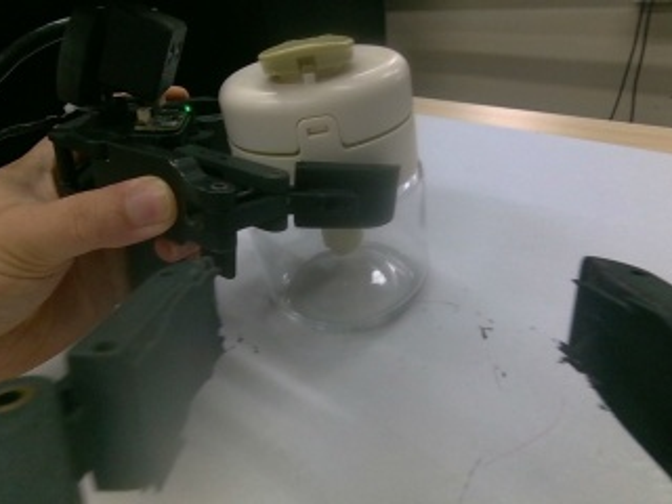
how long the pale yellow flat handle near (x=307, y=53) in real life
(in metres)
Answer: 0.030 m
Could you tell me the width of the pale yellow flat handle near (x=307, y=53)? (in metres)
Answer: 0.014 m
I'd like the distance from the camera to the cream plastic lid near (x=311, y=106). (in metres)
Answer: 0.156 m
From this vantage point, how far off is the pale yellow flat handle near (x=307, y=53)? (in metres)
Answer: 0.154 m
